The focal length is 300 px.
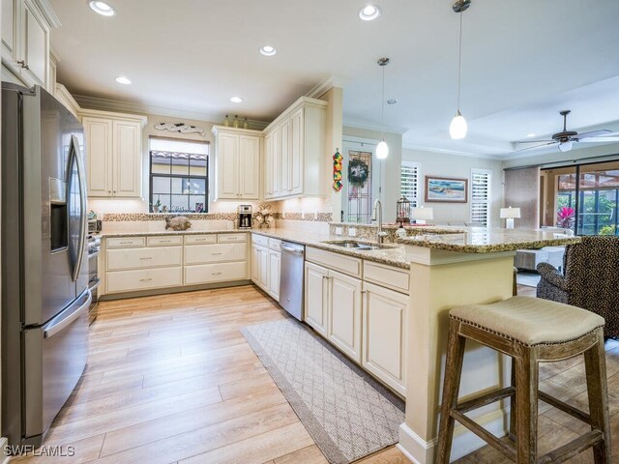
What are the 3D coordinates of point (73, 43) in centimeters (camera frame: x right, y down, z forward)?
(-232, -184, 291)

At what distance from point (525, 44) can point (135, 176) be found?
4.88m

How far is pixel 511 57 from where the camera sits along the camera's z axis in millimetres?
3137

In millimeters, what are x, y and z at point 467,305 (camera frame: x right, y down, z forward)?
(708, 331, 1332)

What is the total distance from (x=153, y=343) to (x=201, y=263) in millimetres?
1795

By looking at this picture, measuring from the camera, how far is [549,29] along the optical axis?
262 centimetres

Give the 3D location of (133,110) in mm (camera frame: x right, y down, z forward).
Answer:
(-2640, -1826, 4473)

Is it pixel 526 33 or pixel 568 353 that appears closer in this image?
pixel 568 353

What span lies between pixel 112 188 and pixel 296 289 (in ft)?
10.0

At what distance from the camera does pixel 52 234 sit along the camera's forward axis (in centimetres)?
162

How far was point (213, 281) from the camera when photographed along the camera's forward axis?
4441 millimetres

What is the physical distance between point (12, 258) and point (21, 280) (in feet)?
0.37

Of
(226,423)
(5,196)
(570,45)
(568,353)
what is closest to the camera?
(568,353)

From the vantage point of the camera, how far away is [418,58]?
3141mm

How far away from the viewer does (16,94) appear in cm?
142

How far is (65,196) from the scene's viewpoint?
1.70 meters

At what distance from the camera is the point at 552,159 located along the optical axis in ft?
23.5

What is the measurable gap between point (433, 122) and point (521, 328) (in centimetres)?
517

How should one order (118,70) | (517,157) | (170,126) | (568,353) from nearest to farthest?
(568,353), (118,70), (170,126), (517,157)

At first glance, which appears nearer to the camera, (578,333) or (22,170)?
(578,333)

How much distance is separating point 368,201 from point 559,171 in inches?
210

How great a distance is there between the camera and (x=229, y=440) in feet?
5.06

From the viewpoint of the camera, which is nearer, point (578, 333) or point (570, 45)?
point (578, 333)
